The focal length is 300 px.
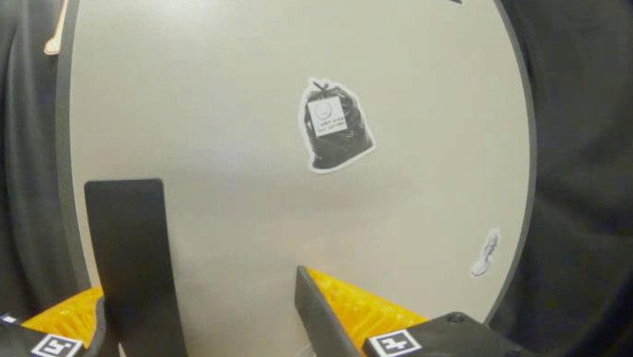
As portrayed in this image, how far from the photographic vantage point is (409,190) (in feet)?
0.542

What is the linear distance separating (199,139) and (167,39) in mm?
58

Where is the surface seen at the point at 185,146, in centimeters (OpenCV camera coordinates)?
(-5.7, -1.6, 12.1)

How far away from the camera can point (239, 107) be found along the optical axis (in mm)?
128

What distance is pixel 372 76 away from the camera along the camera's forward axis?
15.2 cm

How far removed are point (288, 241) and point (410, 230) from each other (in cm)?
7.4

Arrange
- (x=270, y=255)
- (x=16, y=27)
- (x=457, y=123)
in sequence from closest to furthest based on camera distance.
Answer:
1. (x=270, y=255)
2. (x=457, y=123)
3. (x=16, y=27)

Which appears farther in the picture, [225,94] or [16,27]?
[16,27]

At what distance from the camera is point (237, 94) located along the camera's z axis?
0.418 feet

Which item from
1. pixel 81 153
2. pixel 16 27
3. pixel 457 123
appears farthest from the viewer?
pixel 16 27

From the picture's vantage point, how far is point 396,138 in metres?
0.159

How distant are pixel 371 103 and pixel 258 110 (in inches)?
2.37

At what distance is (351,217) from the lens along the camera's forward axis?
0.154 m

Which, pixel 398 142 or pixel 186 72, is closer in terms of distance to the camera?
pixel 186 72

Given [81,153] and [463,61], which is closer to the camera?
[81,153]

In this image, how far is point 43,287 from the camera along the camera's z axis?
45.5 centimetres

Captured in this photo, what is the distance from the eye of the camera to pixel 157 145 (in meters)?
0.116

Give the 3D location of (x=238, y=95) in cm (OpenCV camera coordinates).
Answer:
(-3.4, -4.3, 12.8)

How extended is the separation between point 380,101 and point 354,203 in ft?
0.203

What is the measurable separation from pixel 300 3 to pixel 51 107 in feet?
2.276

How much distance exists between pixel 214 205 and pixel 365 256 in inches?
3.41

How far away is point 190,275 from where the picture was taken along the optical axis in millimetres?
128

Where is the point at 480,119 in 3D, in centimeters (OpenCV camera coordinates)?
(11.8, -4.1, 18.5)
